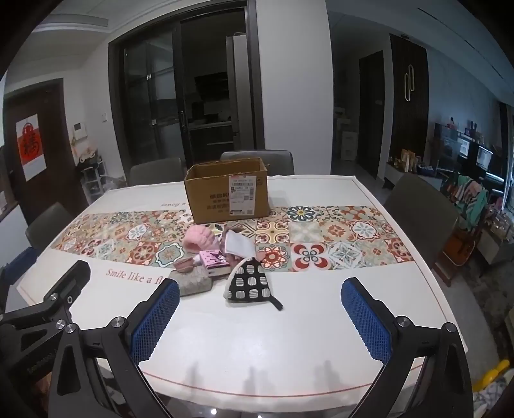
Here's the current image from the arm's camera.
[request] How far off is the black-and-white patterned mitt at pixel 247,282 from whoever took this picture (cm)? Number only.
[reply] 35.8
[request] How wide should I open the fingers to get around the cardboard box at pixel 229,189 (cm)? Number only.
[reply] 22.9
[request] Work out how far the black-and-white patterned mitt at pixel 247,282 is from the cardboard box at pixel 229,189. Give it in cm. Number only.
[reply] 27.8
